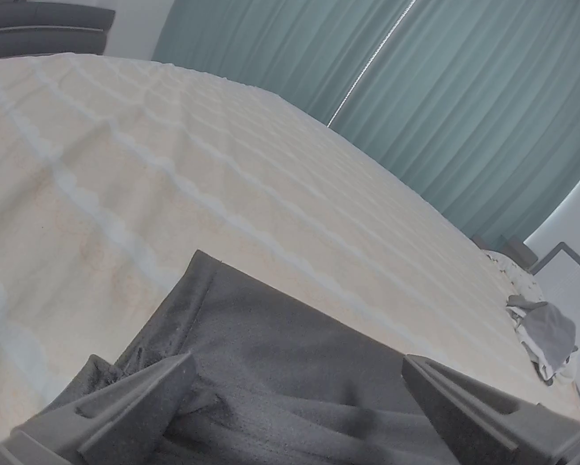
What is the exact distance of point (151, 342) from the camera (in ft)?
0.278

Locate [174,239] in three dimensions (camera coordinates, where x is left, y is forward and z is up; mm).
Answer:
(73, 138, -4)

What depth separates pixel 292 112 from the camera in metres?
0.878

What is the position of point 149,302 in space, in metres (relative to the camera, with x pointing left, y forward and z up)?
(0.069, 0.100, -0.034)

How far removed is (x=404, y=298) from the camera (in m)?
0.231

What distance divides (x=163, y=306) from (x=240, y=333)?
0.134ft

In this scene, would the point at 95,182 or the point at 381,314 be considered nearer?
the point at 95,182

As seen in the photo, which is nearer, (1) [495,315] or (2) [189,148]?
(2) [189,148]

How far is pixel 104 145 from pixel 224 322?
187mm

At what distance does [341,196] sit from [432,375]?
1.034ft

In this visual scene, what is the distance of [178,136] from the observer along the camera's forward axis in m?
0.236

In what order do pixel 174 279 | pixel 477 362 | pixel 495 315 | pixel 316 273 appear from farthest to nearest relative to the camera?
pixel 495 315
pixel 477 362
pixel 316 273
pixel 174 279

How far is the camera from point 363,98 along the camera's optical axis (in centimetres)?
134.3

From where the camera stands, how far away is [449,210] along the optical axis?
4.764 feet

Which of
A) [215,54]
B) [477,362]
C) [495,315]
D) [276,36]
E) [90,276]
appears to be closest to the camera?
[90,276]

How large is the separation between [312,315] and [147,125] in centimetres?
26.3

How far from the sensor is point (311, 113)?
1.499m

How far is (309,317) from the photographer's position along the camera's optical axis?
0.440 ft

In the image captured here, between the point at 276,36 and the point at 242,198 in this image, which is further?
the point at 276,36

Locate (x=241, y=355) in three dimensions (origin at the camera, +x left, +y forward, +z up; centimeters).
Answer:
(2.4, 10.3, -6.0)

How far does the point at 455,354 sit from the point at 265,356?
231 mm

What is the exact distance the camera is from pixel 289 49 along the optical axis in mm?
1347

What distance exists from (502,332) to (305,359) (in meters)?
0.515
